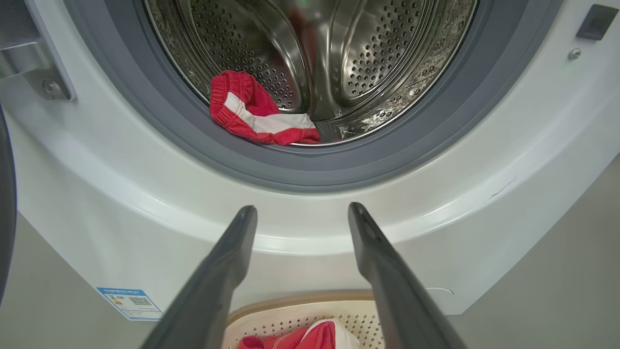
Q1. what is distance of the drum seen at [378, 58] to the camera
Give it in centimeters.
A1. 48.7

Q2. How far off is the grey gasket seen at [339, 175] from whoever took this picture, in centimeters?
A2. 22.5

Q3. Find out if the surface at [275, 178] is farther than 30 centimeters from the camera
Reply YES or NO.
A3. NO

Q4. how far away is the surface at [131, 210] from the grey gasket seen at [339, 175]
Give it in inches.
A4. 7.7

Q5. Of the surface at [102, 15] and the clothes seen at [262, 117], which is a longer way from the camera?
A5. clothes seen at [262, 117]

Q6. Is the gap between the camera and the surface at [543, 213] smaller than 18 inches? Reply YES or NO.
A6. YES

